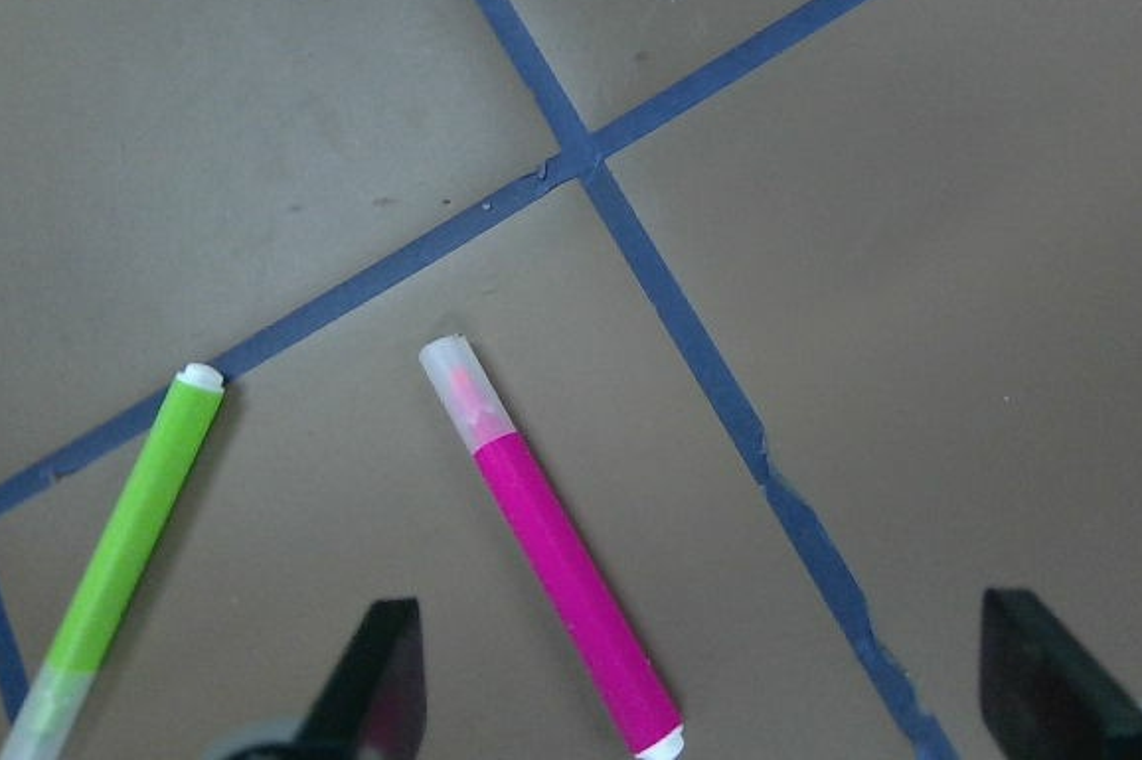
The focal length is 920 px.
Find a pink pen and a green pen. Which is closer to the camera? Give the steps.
Pink pen: pixel (645, 711), depth ≈ 24.5 cm
Green pen: pixel (91, 622), depth ≈ 27.7 cm
Compare the depths: 24.5 < 27.7
Closer to the camera: pink pen
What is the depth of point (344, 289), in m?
0.299
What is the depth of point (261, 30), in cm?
32.5
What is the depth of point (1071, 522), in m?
0.246
